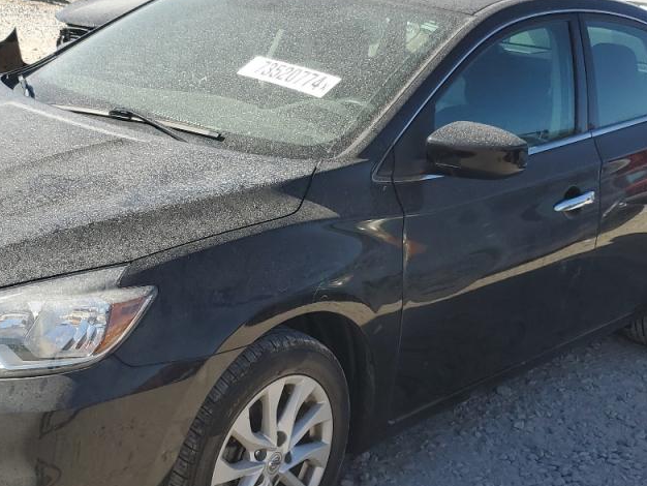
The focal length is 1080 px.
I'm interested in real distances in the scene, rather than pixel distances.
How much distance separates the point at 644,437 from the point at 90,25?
733 cm

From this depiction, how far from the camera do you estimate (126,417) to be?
2606mm

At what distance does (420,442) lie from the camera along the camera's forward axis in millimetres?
4215

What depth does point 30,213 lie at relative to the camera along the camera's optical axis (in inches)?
113

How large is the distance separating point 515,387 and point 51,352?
2.80m

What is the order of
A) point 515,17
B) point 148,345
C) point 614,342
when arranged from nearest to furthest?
point 148,345 → point 515,17 → point 614,342

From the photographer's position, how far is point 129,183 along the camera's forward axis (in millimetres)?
3064

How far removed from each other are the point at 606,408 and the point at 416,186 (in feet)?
6.34

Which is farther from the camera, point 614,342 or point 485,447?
point 614,342

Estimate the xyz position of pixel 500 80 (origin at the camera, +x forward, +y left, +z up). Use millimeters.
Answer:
(3871, -627, 577)

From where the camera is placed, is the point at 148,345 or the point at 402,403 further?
the point at 402,403

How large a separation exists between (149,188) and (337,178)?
1.86 ft

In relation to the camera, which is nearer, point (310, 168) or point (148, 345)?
point (148, 345)

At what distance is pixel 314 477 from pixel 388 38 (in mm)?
1520

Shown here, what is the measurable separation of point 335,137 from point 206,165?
44cm

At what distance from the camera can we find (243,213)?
118 inches

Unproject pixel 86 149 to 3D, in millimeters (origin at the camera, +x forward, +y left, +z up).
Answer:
(3324, 737, 291)

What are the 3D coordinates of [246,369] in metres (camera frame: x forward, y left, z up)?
(2.86, 0.21, -0.34)

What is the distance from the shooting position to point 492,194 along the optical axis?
3722 mm

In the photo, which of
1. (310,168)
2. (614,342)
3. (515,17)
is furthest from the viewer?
(614,342)

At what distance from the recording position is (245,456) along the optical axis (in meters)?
3.00

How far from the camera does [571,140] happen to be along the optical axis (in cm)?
419

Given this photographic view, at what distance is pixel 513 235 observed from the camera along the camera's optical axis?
3.82 metres
